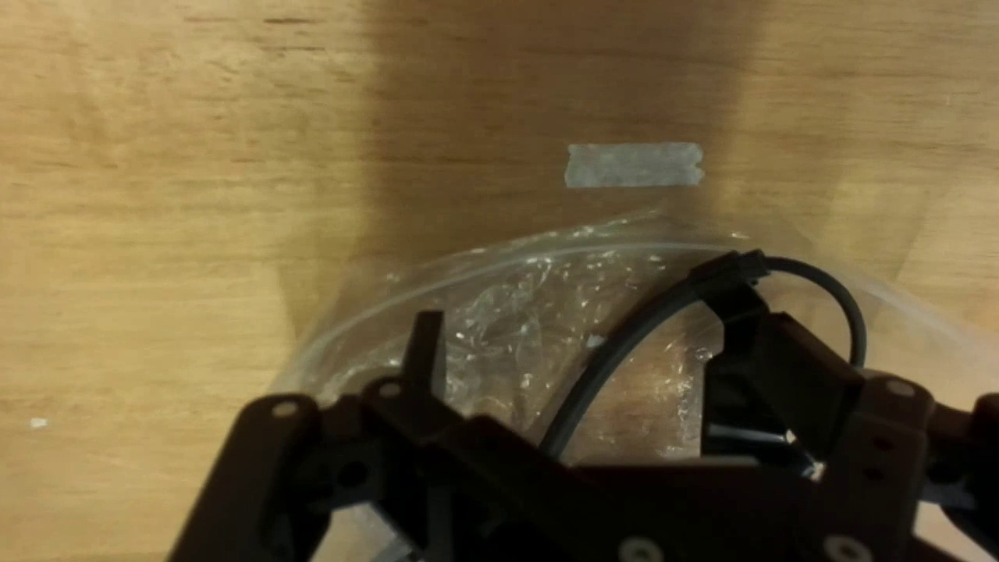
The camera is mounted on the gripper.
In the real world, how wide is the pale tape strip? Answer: ~13 mm
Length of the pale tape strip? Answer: ~40 mm
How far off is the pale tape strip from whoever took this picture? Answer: ~169 mm
